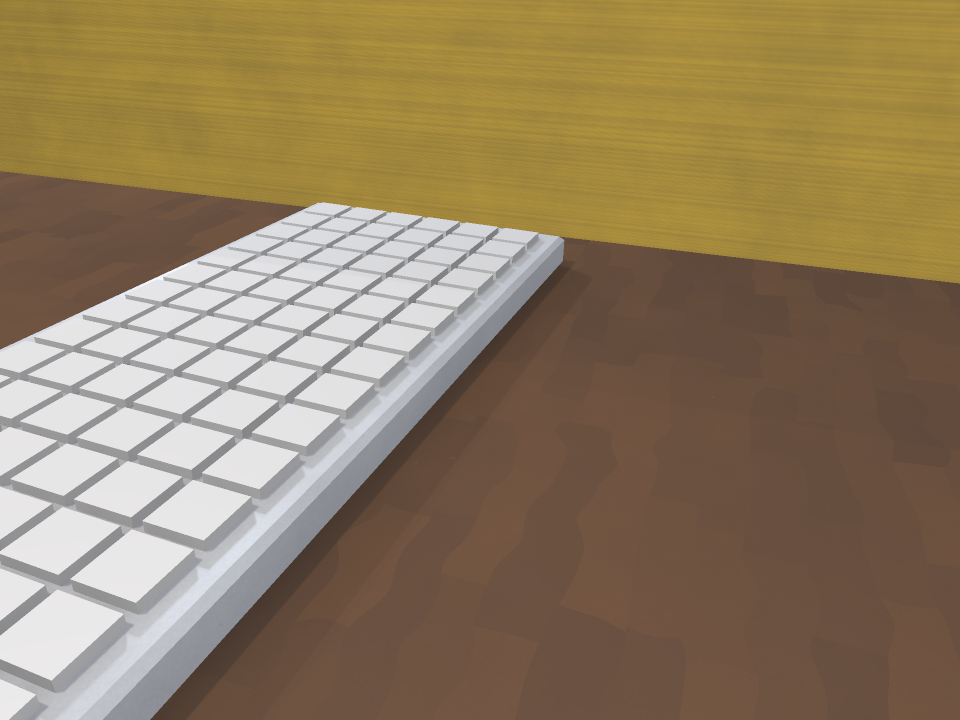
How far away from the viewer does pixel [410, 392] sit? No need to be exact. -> around 23 centimetres
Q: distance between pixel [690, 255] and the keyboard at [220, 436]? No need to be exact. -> around 25 centimetres
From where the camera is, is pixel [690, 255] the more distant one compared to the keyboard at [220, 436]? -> yep
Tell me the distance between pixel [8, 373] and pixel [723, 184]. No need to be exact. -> around 51 centimetres
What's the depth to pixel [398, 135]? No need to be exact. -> around 66 centimetres
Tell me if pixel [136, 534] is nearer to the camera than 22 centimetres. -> yep
